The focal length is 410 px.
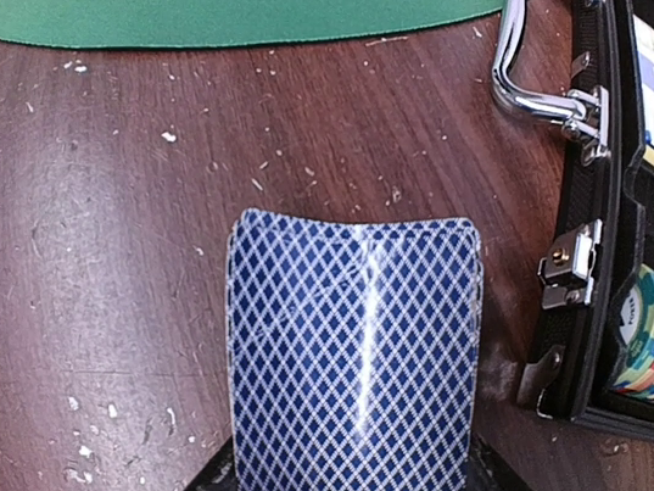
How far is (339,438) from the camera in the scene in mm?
81

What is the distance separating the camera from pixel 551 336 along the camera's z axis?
112 mm

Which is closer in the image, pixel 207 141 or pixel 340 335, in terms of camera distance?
pixel 340 335

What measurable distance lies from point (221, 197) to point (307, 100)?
0.145 feet

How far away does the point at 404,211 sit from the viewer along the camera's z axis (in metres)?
0.129

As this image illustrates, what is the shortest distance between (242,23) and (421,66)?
0.069 meters

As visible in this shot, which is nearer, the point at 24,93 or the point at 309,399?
the point at 309,399

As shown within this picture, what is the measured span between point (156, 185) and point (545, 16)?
0.629ft

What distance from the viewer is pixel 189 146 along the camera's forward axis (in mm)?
125

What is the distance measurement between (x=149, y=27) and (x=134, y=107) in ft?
0.116

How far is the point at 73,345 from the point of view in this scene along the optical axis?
107mm

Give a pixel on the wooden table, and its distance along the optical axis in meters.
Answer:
(99, 249), 0.114 meters

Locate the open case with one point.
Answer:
(596, 310)

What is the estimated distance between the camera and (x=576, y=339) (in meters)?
0.099

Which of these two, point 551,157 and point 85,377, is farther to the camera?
point 551,157

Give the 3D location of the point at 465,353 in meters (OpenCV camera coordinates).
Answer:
(0.029, 0.023, 0.083)

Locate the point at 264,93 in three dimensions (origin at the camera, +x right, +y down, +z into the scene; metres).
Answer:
(-0.021, -0.051, 0.133)

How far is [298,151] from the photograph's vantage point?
0.129 m

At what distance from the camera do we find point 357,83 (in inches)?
5.43
